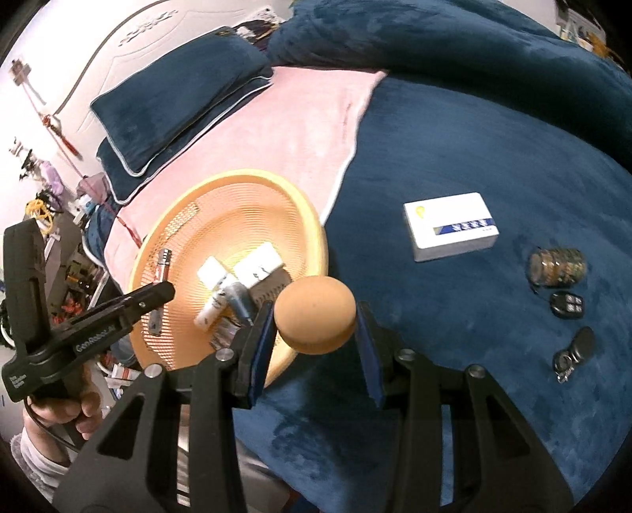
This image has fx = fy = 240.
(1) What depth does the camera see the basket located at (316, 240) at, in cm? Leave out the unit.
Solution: 20.8
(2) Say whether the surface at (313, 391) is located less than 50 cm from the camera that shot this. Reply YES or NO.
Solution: YES
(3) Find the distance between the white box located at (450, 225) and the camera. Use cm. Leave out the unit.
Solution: 23.9
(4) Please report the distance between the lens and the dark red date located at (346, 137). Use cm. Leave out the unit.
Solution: Not found
